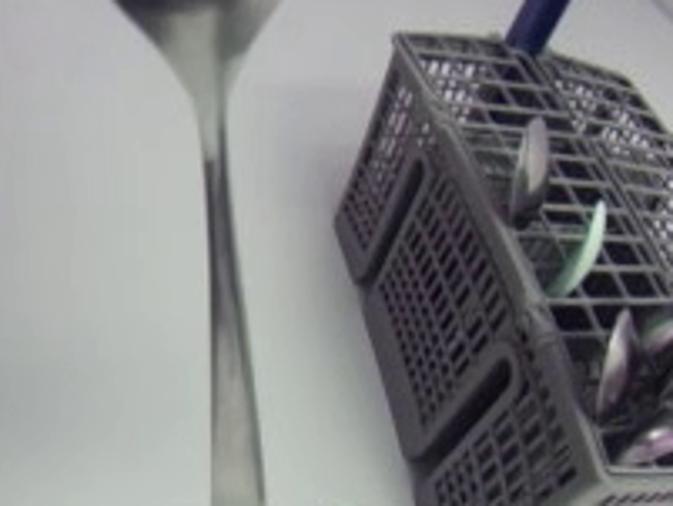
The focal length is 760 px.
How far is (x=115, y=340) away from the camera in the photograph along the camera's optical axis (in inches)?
12.84

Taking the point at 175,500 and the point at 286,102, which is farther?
the point at 286,102

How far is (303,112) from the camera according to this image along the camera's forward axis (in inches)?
18.95

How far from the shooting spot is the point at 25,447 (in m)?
0.278

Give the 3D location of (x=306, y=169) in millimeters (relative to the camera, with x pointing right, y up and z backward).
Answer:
(-16, 48, -444)

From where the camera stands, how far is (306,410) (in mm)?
333

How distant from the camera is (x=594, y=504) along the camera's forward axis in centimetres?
22.9

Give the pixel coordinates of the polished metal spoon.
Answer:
(215, 279)

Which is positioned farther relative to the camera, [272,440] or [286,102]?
[286,102]

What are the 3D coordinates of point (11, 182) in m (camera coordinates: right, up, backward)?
(-0.168, 0.039, -0.372)

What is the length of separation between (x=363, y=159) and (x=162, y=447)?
0.174 m

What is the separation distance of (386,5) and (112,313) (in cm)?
40.1

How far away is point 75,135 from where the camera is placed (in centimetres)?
40.9

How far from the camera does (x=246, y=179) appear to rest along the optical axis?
0.424 metres

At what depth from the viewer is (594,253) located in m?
0.234

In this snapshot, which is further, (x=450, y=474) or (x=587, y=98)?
(x=587, y=98)

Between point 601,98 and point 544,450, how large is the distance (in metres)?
0.192

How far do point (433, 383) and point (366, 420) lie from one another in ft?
0.138
